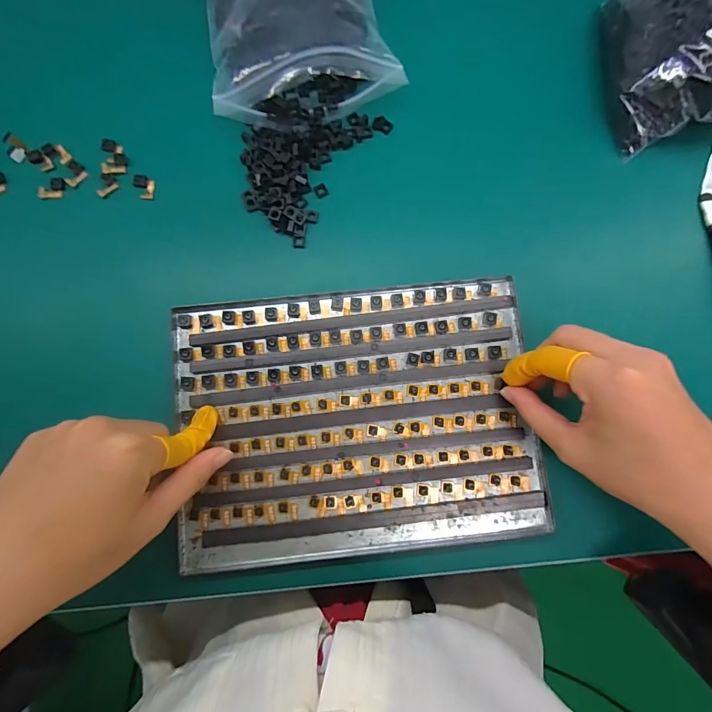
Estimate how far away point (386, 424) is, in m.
0.27
